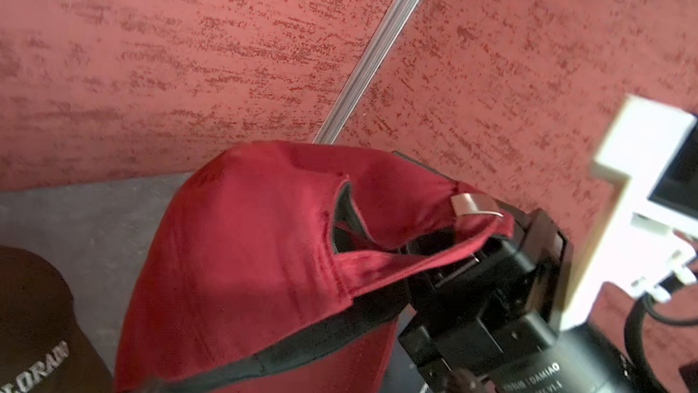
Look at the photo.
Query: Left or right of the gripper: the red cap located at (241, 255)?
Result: I'd say left.
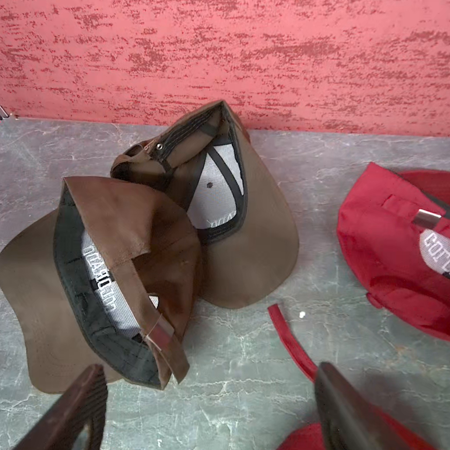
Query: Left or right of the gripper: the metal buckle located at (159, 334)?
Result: I'd say left.
